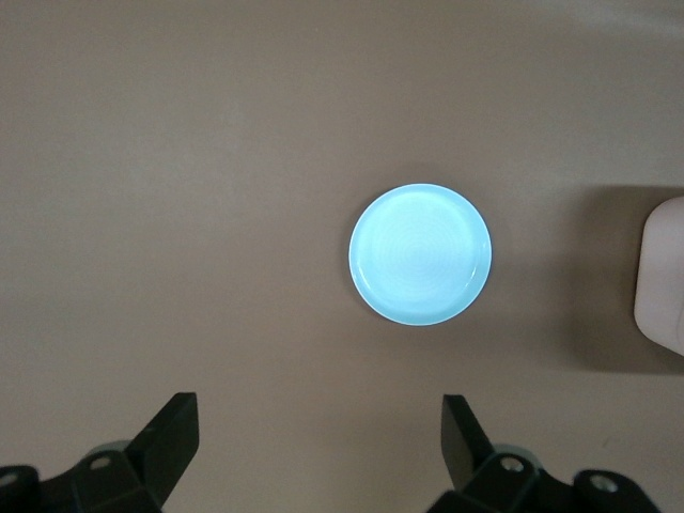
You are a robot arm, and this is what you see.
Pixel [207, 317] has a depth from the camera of 22.2 inches.
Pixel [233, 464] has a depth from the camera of 23.1 inches.
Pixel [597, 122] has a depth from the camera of 21.3 inches.
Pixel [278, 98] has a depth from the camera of 21.0 inches.
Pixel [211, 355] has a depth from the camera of 22.4 inches.
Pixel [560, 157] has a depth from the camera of 21.5 inches.
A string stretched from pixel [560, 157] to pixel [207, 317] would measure 20.5 inches.
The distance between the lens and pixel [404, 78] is 21.0 inches.
